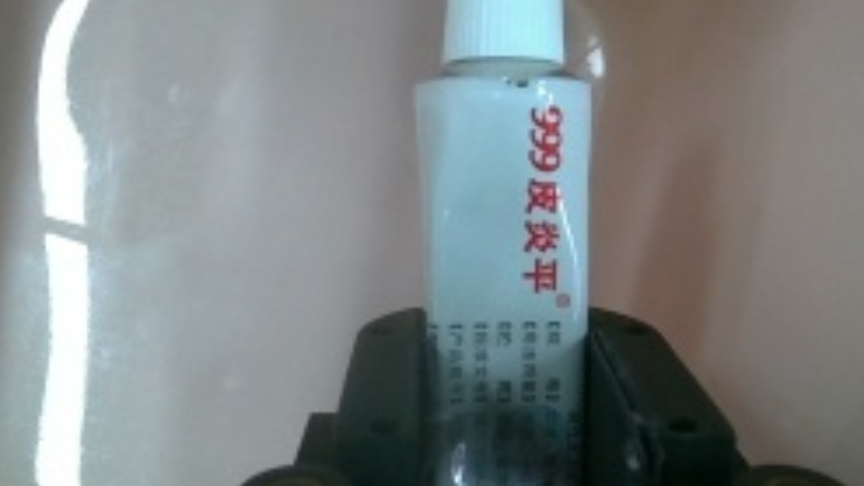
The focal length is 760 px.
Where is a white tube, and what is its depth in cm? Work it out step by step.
Pixel: (505, 169)
Opposite edges: (428, 330), (585, 330)
Apparent span = 585 − 428 = 157 px
Actual span ≈ 1.9 cm
Depth = focal length × actual span ÷ apparent span = 760 × 1.9 ÷ 157 = 9.2 cm
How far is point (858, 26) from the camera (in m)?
0.100
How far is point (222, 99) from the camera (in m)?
0.162
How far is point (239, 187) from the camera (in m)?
0.164
